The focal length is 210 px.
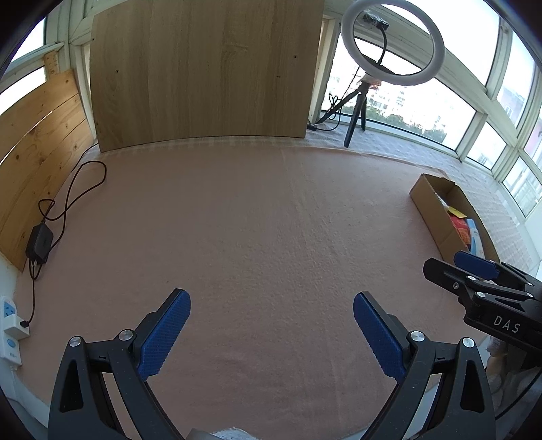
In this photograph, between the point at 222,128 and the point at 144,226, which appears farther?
the point at 222,128

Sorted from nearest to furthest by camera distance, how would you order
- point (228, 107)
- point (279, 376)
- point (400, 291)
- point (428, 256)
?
point (279, 376)
point (400, 291)
point (428, 256)
point (228, 107)

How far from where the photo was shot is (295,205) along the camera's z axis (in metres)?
0.33

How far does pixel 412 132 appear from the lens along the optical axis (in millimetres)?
660

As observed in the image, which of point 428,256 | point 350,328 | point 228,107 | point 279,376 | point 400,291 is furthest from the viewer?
point 228,107

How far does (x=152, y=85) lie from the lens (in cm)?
32.3

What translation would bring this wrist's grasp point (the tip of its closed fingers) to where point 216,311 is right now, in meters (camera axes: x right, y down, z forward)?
(-0.063, 0.057, 0.090)

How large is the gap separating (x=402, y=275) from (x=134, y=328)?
14.95 inches

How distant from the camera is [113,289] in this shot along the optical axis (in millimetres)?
209

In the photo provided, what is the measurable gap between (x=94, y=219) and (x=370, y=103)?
32.86 inches

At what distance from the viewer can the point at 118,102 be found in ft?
1.05

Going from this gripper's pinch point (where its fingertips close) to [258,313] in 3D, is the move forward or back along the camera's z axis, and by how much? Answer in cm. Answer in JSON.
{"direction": "forward", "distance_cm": 9.5}

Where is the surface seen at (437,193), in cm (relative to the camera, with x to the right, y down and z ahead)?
(42.1, -9.5, 40.3)

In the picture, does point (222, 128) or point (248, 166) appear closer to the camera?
point (248, 166)

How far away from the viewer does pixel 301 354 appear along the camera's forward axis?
20.0 cm

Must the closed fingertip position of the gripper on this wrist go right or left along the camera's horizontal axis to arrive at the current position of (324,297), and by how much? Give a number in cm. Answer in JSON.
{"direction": "right", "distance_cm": 6.5}

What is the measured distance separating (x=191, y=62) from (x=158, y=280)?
0.43m

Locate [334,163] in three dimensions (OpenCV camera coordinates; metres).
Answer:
(0.137, -0.147, 0.427)

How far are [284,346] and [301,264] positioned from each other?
109 mm

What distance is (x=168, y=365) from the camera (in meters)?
0.17

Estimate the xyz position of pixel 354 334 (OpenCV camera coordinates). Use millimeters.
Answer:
(100, 127, 217)

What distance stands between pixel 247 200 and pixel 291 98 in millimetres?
279

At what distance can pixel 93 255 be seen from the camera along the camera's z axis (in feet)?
0.76

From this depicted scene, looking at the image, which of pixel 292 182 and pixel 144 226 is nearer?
pixel 144 226

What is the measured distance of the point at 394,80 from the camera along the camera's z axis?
347 mm

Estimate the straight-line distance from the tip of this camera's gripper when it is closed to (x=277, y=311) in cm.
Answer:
11.5

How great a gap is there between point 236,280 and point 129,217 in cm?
21.0
